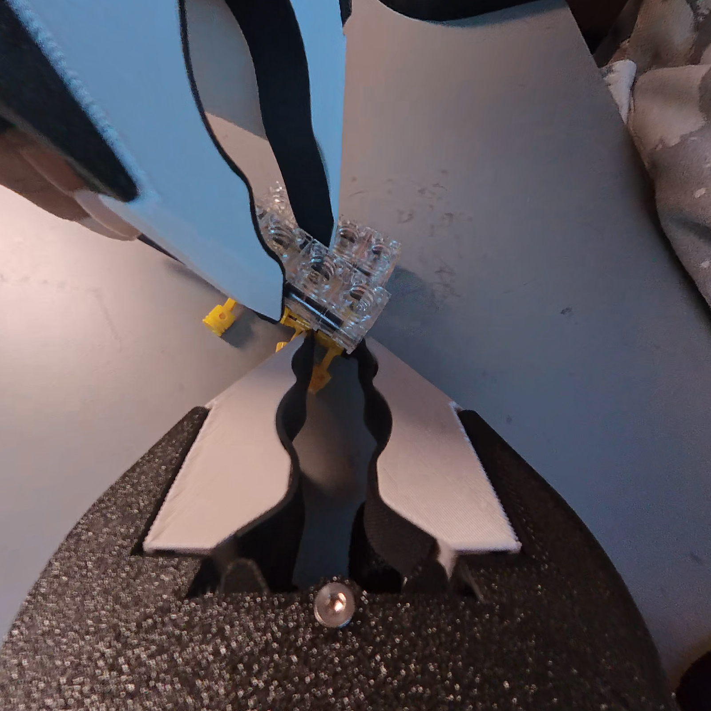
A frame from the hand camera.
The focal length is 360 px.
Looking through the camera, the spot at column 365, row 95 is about 0.215 m away.
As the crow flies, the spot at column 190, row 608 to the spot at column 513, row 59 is 0.327 m.
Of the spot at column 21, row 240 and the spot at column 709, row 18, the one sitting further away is the spot at column 709, row 18.
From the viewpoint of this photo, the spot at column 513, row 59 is 0.249 m away.
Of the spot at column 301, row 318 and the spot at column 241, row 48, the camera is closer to the spot at column 241, row 48.
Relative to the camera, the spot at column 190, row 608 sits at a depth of 0.048 m.
